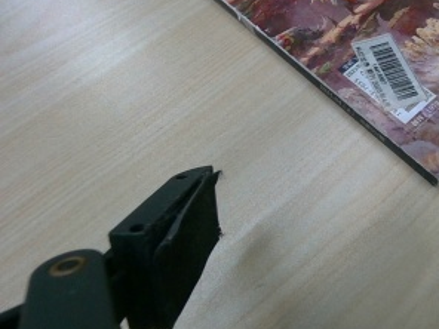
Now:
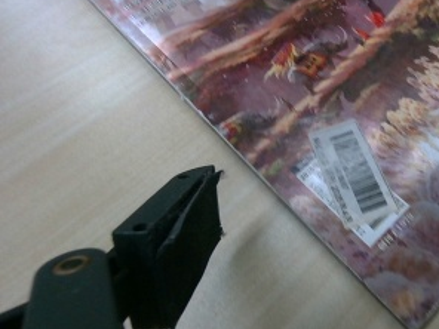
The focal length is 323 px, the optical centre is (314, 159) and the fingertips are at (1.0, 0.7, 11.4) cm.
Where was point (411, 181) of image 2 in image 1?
[437, 78]
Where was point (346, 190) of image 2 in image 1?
[384, 84]
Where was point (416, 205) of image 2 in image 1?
out of view
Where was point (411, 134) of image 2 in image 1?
[437, 45]
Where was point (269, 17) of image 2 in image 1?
out of view
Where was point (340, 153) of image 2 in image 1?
[378, 58]
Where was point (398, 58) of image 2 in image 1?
out of view
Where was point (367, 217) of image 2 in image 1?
[402, 103]
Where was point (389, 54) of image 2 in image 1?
out of view
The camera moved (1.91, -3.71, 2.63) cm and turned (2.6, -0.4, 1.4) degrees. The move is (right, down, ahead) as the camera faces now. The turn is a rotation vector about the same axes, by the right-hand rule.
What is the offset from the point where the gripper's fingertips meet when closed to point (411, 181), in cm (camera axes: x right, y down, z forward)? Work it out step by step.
Same point in image 1: (437, 78)
Lens distortion: small
With the camera's turn undone = (437, 78) rotated by (-2.6, 0.4, -1.4) degrees = (436, 90)
Shift in y = 90 - 181 = -91 px
Pixels from centre = 90 - 159 = -69 px
Depth = (focal length * move down - pixels from centre * move ahead) / shift = (323 * (-3.71) - (-69) * 2.63) / (-91) = (-1198.33 - (-181.47)) / (-91) = -1016.86 / (-91) = 11.2 cm
Right of the camera = (x - centre x) * depth / focal length = (411 - 314) * 11.2 / 323 = 3.4 cm
Down from the camera = (y - centre y) * depth / focal length = (181 - 159) * 11.2 / 323 = 0.8 cm
From the fingertips = (right, down, depth) - fingertips = (3.4, 0.8, 11.2) - (1.0, 0.7, 11.4) = (2.4, 0.1, -0.2) cm
Would the fingertips close on that exact spot? maybe
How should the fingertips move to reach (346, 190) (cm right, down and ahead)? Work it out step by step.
Same point in image 1: (384, 84)
Lens distortion: small
With the camera's turn undone = (384, 84) rotated by (-2.6, 0.4, -1.4) degrees = (384, 98)
Shift in y = 98 - 190 = -92 px
Pixels from centre = 98 - 159 = -61 px
Depth = (focal length * move down - pixels from centre * move ahead) / shift = (323 * (-3.71) - (-61) * 2.63) / (-92) = (-1198.33 - (-160.43)) / (-92) = -1037.9 / (-92) = 11.3 cm
Right of the camera = (x - centre x) * depth / focal length = (346 - 314) * 11.3 / 323 = 1.1 cm
Down from the camera = (y - centre y) * depth / focal length = (190 - 159) * 11.3 / 323 = 1.1 cm
From the fingertips = (right, down, depth) - fingertips = (1.1, 1.1, 11.3) - (1.0, 0.7, 11.4) = (0.1, 0.4, -0.1) cm
Would the fingertips close on that exact spot? yes
